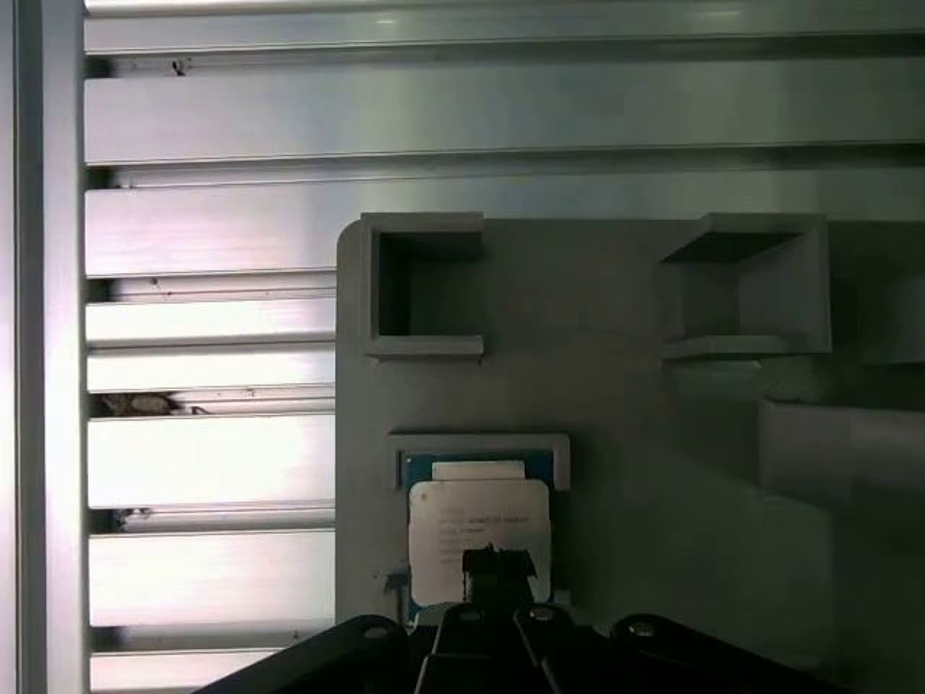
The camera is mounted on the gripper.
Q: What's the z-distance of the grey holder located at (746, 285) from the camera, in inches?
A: About 7.3 inches.
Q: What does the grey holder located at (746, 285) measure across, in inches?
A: roughly 2.0 inches
